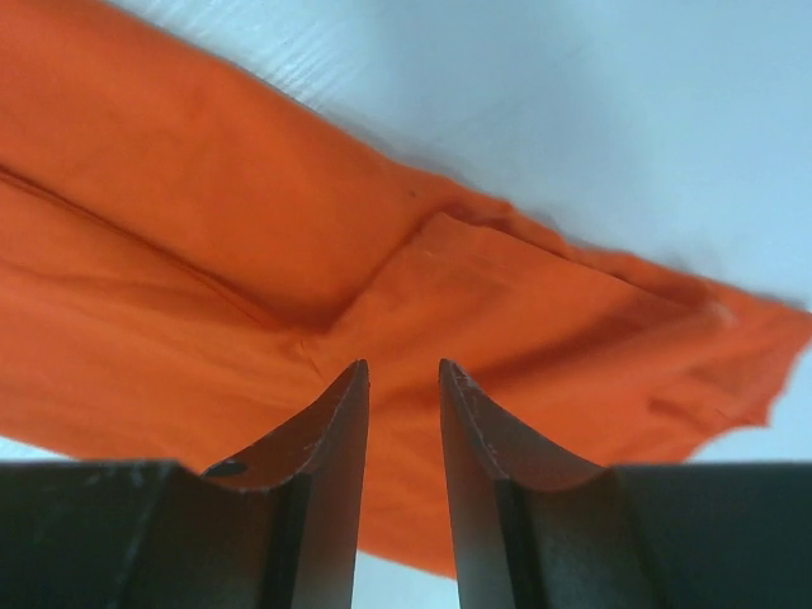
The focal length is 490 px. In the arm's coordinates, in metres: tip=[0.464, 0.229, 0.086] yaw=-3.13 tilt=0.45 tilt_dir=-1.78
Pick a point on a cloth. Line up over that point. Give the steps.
Cloth: at (209, 248)
Where the gripper would land: (389, 296)
Offset right in the image ≈ -0.067 m
Offset up in the image ≈ 0.022 m
Image right, in the arm's axes = (cos(yaw), sin(yaw)) = (cos(-3.13), sin(-3.13)) = (-1.000, -0.012)
Image up, in the arm's axes = (-sin(yaw), cos(yaw)) = (0.012, -1.000)
Move = offset right × image right + offset up × image up = -0.067 × (-1.000, -0.012) + 0.022 × (0.012, -1.000) = (0.067, -0.021) m
Goal = tip + move = (0.464, 0.229) + (0.067, -0.021) = (0.531, 0.208) m
Length of the move = √(0.067² + (-0.021)²) = 0.070 m
Lined up before moving (within 0.02 m)? 0.070 ≥ 0.02, so no
